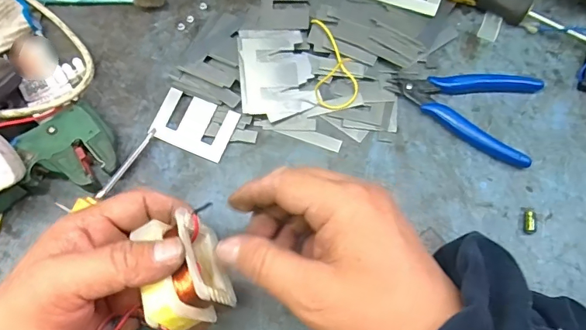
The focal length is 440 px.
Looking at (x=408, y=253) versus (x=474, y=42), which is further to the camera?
(x=474, y=42)

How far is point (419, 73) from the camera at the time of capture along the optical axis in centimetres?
38.3

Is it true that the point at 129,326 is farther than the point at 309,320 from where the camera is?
Yes

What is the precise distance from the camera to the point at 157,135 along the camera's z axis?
365 millimetres

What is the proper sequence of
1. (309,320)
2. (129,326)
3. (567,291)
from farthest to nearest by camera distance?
(567,291) → (129,326) → (309,320)

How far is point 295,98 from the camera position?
37.1cm

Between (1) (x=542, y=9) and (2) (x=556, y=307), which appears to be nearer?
(2) (x=556, y=307)

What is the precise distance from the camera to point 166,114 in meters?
0.37

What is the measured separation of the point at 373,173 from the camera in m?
0.35

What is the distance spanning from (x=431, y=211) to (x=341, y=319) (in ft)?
0.51

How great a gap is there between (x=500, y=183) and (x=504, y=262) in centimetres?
12.5

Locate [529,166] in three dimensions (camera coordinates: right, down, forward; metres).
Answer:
(0.184, 0.001, 0.345)

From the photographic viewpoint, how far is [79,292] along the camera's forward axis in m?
0.22

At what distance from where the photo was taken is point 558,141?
1.175 ft

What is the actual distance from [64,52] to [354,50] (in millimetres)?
255

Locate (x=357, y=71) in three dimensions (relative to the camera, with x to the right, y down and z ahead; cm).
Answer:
(5.5, -8.0, 37.8)

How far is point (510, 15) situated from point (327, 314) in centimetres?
32.0

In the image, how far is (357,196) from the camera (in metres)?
0.23

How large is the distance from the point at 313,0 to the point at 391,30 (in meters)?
0.08

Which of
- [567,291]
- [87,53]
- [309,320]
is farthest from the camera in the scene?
[87,53]

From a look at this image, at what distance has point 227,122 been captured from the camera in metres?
0.36

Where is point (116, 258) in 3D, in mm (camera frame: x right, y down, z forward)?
(-90, 48, 226)

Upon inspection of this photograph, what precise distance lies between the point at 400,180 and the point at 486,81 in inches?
4.51
